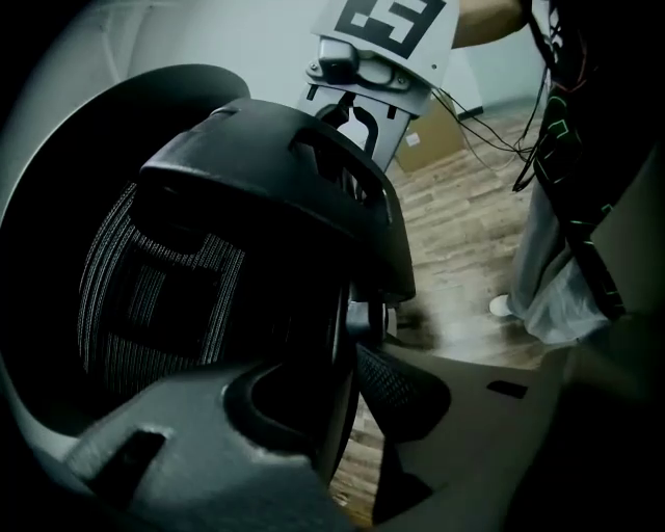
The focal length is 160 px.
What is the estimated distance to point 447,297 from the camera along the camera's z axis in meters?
0.76

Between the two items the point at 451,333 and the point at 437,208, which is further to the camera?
the point at 437,208

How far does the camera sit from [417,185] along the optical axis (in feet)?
3.85

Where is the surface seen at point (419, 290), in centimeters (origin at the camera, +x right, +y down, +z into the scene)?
(54.4, 15.9, 88.7)

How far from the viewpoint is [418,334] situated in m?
0.80

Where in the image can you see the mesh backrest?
(157, 292)

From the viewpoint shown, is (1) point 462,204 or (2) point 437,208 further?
(2) point 437,208

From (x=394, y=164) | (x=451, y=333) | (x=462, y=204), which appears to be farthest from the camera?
(x=394, y=164)

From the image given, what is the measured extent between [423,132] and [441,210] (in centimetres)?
68.0

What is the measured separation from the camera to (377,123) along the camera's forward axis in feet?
0.38

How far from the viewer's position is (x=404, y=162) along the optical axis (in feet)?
3.98

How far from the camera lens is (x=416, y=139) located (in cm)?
99.7

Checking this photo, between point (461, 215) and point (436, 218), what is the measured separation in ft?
0.56

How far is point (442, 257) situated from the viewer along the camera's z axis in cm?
85.4

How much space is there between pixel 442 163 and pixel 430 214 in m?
0.57

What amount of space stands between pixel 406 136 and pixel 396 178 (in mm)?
424

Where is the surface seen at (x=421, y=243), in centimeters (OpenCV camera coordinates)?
(61.9, -14.6, 98.5)

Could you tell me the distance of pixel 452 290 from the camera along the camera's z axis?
749 millimetres
